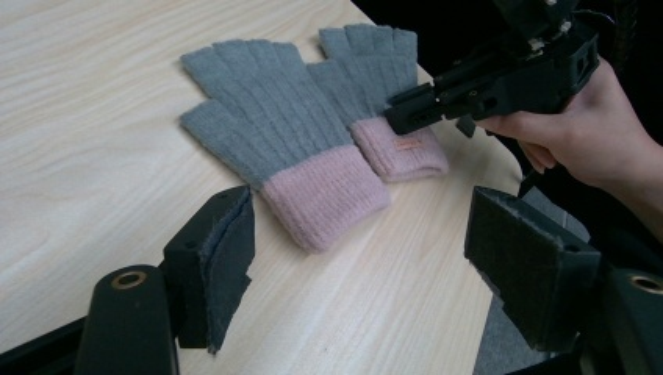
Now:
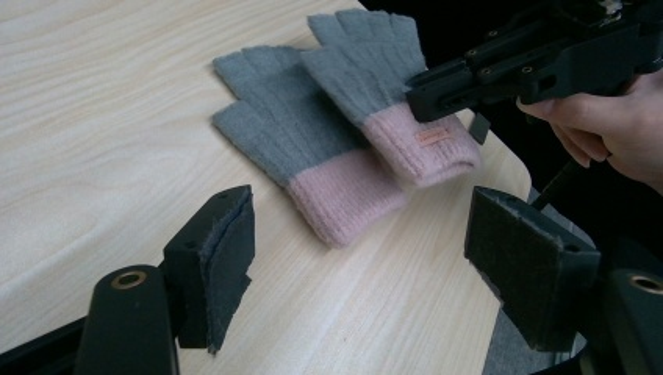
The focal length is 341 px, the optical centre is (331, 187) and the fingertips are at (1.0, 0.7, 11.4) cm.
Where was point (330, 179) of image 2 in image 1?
[307, 180]
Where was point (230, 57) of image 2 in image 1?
[200, 52]
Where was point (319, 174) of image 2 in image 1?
[296, 175]
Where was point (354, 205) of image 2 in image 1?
[333, 207]
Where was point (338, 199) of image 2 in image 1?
[316, 201]
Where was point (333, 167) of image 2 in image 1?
[311, 168]
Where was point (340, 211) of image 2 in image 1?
[317, 214]
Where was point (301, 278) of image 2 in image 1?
[278, 287]
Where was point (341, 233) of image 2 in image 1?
[319, 238]
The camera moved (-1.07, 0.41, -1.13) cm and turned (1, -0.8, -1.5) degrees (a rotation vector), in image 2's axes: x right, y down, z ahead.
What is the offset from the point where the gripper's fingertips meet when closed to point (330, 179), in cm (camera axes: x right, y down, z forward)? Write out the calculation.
Match in image 1: (307, 180)
Lens distortion: small
Without the rotation = (307, 180) rotated by (-1, 0.8, 1.5) degrees = (312, 185)
Parallax in x = 312 - 330 = -18 px
Pixels from centre = 312 - 331 = -19 px
Depth = (focal length * move right - pixels from centre * move ahead) / parallax = (341 * (-1.07) - (-19) * (-1.13)) / (-18) = (-364.87 - 21.47) / (-18) = -386.34 / (-18) = 21.5 cm
Right of the camera = (x - centre x) * depth / focal length = (330 - 331) * 21.5 / 341 = -0.1 cm
Down from the camera = (y - centre y) * depth / focal length = (179 - 187) * 21.5 / 341 = -0.5 cm
Offset = (right, down, depth) - fingertips = (-0.1, -0.5, 21.5) - (1.0, 0.7, 11.4) = (-1.1, -1.2, 10.1) cm
Between the fingers? no
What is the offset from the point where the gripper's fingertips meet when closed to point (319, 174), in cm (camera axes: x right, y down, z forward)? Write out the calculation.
Match in image 1: (296, 175)
Lens distortion: small
Without the rotation = (296, 175) rotated by (-1, 0.8, 1.5) degrees = (301, 180)
Parallax in x = 301 - 319 = -18 px
Pixels from centre = 301 - 331 = -30 px
Depth = (focal length * move right - pixels from centre * move ahead) / parallax = (341 * (-1.07) - (-30) * (-1.13)) / (-18) = (-364.87 - 33.9) / (-18) = -398.77 / (-18) = 22.2 cm
Right of the camera = (x - centre x) * depth / focal length = (319 - 331) * 22.2 / 341 = -0.8 cm
Down from the camera = (y - centre y) * depth / focal length = (174 - 187) * 22.2 / 341 = -0.8 cm
Offset = (right, down, depth) - fingertips = (-0.8, -0.8, 22.2) - (1.0, 0.7, 11.4) = (-1.8, -1.5, 10.8) cm
Between the fingers? no
